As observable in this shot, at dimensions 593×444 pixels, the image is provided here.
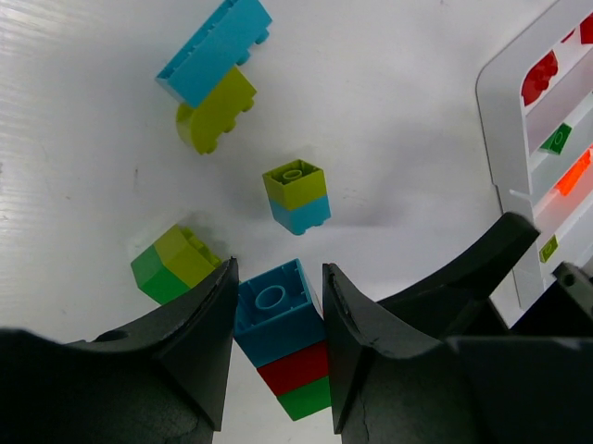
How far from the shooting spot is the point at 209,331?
9.4 cm

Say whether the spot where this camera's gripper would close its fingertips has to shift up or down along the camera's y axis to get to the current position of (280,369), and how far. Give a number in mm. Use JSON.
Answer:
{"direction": "down", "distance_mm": 40}

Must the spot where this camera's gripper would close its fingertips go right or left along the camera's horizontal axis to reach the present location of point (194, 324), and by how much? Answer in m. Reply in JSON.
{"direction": "left", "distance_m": 0.017}

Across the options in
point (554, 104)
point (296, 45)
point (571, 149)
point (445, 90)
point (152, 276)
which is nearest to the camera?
point (152, 276)

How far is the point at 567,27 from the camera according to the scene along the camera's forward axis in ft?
1.01

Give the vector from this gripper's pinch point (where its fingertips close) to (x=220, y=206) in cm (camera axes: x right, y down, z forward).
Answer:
(-4.6, -3.0, 10.0)

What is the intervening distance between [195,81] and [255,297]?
0.11 m

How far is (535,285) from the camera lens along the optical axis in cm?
49.1

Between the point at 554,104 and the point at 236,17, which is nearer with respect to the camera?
the point at 236,17

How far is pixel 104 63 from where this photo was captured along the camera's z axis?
186mm

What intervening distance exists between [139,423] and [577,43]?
51.4 cm

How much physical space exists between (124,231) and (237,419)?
218 millimetres

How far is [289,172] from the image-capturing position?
25.0 cm

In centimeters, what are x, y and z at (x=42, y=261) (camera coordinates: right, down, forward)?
(-14.5, 2.1, 20.5)

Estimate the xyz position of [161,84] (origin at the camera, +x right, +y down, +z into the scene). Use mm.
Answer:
(-73, -76, 196)

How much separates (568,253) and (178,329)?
2.102 ft

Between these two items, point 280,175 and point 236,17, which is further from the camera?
point 280,175

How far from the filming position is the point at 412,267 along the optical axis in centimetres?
38.6

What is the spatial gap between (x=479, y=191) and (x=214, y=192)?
0.30 m

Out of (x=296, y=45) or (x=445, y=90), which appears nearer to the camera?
(x=296, y=45)

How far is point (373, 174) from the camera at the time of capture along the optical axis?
0.31m

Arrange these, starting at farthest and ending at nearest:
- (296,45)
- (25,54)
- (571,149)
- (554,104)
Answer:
1. (571,149)
2. (554,104)
3. (296,45)
4. (25,54)

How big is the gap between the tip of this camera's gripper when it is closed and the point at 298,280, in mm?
11

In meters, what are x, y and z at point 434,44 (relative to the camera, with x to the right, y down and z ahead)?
(0.112, -0.145, 0.290)

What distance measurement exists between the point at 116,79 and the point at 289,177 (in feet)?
0.39

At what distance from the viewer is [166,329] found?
0.08 metres

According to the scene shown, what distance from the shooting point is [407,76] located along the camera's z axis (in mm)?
288
